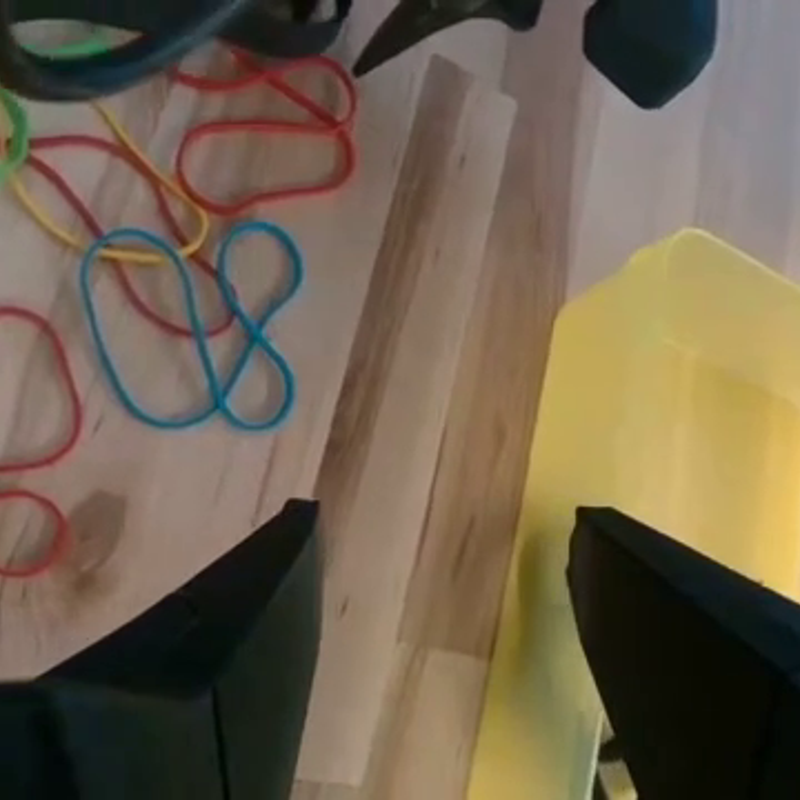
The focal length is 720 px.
Q1. Which direction and how far sideways to align the fingertips with the bin at (707, 423)? Answer in inches.
A1. right 5.5

Q2. how much further forward from the jaw tips to the bin at (707, 423)
Answer in inches. Just the number.
A2. 8.4

